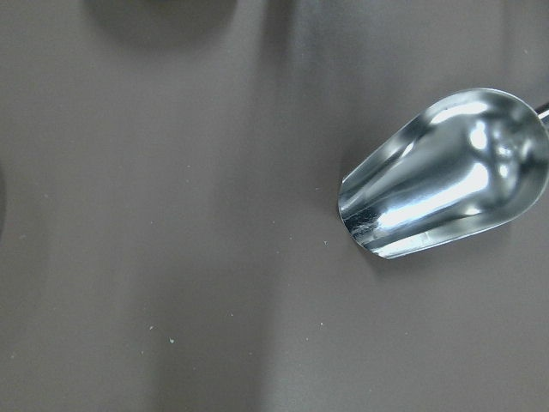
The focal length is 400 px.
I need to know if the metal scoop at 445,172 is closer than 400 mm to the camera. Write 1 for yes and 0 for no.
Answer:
1
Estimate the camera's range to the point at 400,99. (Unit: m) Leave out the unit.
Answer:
0.321
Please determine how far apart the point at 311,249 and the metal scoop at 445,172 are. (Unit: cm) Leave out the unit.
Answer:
11.5
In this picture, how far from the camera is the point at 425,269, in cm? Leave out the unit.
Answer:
30.9
